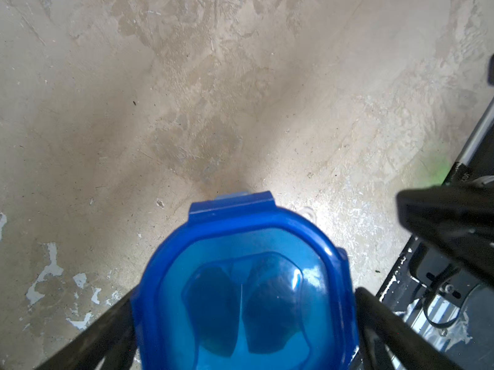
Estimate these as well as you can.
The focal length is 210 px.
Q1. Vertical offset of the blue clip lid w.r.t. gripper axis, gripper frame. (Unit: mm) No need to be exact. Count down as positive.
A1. -17

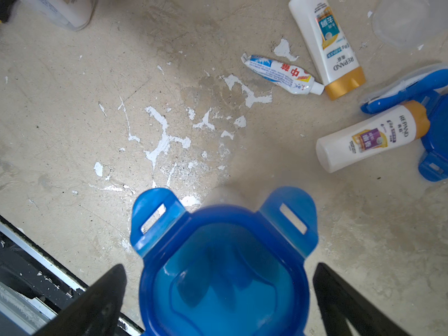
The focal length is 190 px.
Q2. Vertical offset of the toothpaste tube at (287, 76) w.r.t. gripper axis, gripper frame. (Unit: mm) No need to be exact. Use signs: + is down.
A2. -78

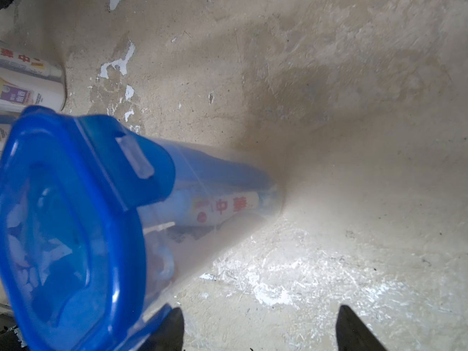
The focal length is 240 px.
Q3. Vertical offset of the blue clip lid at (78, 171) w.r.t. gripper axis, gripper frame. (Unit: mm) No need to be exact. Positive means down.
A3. -60

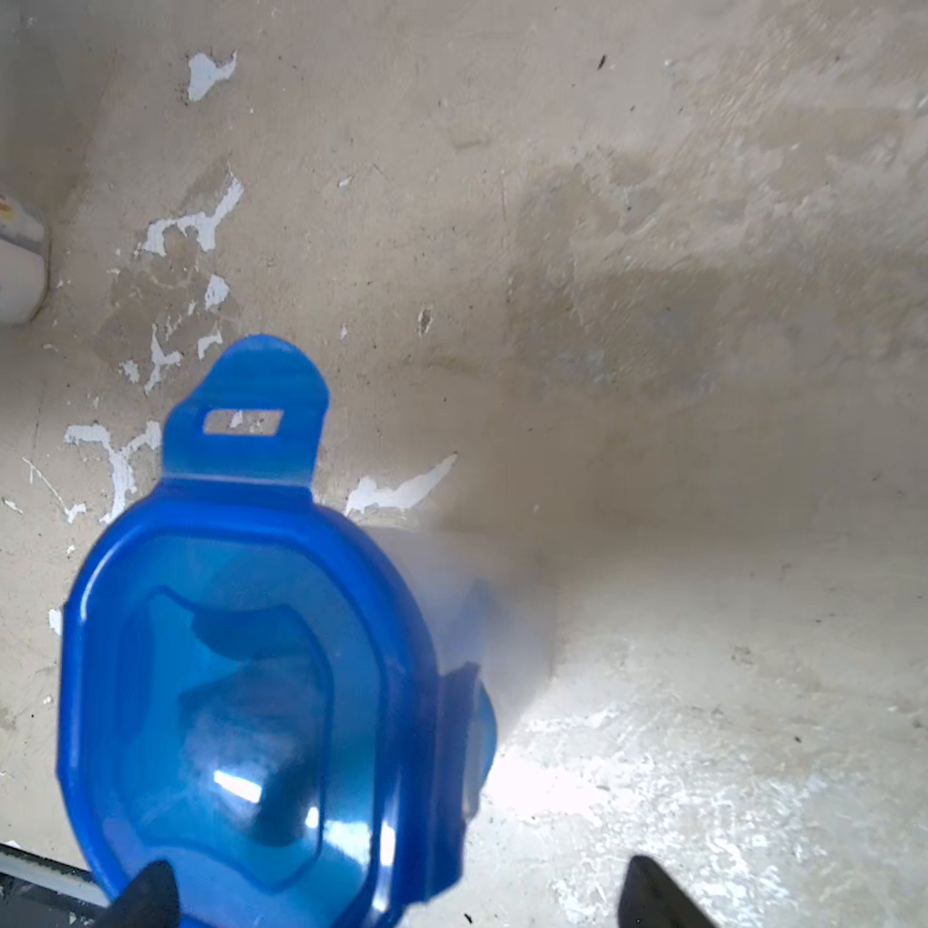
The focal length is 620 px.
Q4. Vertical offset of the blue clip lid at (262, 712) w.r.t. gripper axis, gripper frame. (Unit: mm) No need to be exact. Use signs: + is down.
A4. -18

